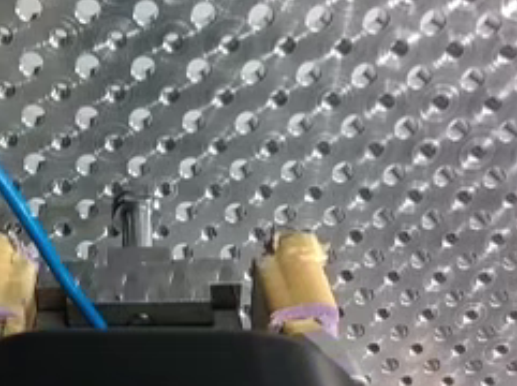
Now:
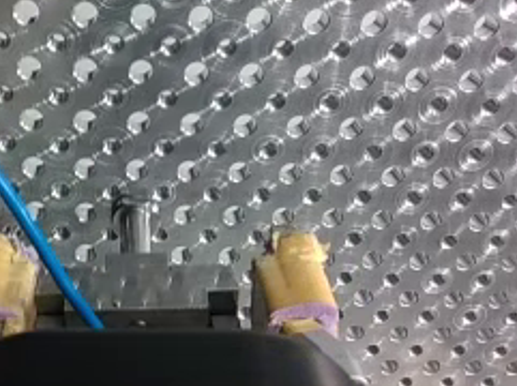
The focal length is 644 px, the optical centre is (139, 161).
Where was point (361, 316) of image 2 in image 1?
[362, 314]
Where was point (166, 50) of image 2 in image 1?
[168, 46]
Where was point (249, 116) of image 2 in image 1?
[251, 114]
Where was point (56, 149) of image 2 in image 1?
[58, 145]
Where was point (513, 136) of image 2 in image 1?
[515, 134]
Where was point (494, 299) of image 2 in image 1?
[495, 297]
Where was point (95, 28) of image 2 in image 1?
[97, 24]
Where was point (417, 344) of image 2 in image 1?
[417, 342]
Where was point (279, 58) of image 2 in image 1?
[281, 56]
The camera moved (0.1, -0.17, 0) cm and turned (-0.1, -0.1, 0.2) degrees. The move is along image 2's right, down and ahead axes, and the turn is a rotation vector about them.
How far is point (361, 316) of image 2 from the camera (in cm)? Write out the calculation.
Same point in image 1: (362, 314)
Lens distortion: small
Without the rotation = (362, 314) rotated by (0.1, 0.1, -0.2) degrees = (364, 312)
Shift in y = 312 − 316 = -4 px, too small to triangulate
Depth ≈ 28.5 cm
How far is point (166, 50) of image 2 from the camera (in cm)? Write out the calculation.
Same point in image 1: (168, 46)
Lens distortion: small
Without the rotation = (168, 46) rotated by (0.1, 0.1, -0.2) degrees = (169, 45)
Shift in y = 45 − 50 = -5 px, too small to triangulate
Depth ≈ 22.7 cm
